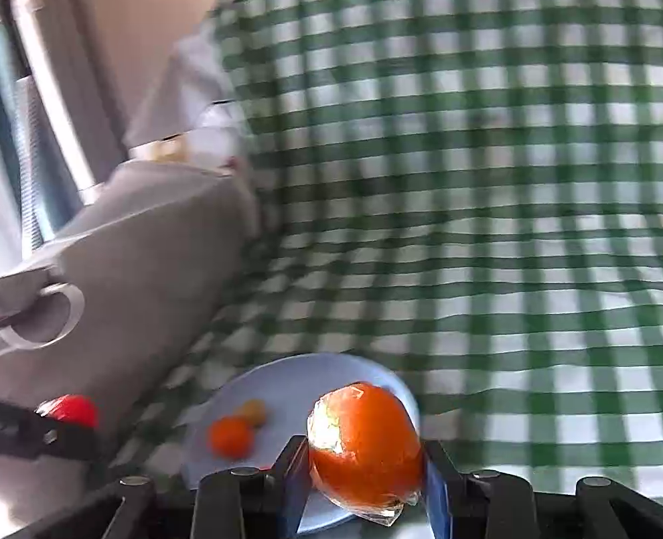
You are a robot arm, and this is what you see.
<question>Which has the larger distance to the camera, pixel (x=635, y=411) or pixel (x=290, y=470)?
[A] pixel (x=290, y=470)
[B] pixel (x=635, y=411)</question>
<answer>[B]</answer>
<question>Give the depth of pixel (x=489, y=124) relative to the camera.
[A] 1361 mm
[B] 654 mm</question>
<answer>[B]</answer>
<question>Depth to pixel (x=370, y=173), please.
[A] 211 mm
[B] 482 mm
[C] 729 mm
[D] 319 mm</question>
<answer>[C]</answer>
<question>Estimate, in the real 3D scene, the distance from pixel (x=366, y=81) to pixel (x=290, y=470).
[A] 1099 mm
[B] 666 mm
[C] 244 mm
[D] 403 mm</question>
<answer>[B]</answer>
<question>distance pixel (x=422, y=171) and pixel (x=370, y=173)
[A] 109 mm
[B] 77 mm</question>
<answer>[B]</answer>
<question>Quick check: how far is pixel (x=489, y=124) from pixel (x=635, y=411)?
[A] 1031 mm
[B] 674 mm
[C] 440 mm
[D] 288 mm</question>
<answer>[C]</answer>
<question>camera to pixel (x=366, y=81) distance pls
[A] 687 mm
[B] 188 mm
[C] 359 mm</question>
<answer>[A]</answer>
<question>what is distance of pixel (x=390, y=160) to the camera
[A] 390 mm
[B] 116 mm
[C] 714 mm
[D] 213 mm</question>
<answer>[C]</answer>
